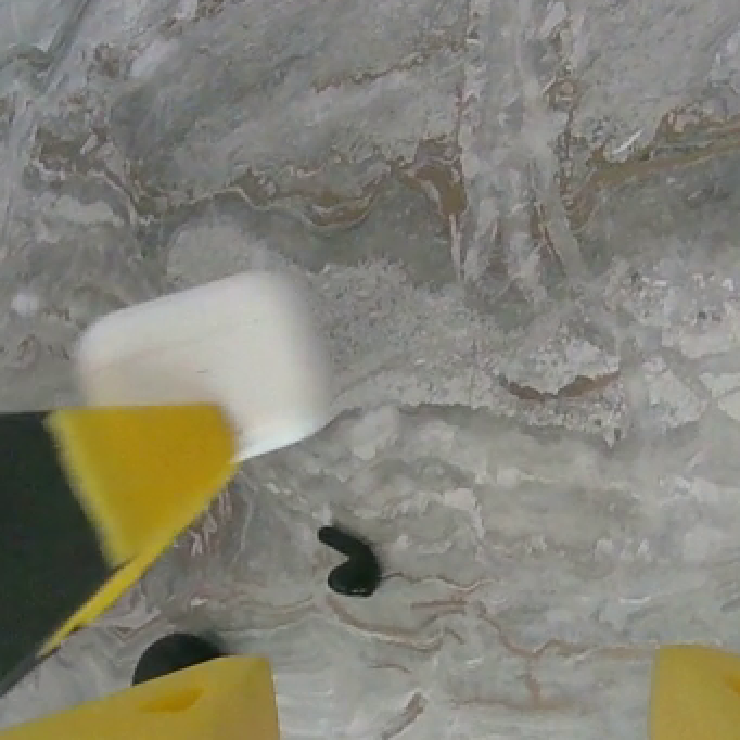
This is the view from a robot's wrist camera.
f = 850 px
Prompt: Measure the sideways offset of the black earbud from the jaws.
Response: Left 0.035m.

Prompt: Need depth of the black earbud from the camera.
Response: 0.279m.

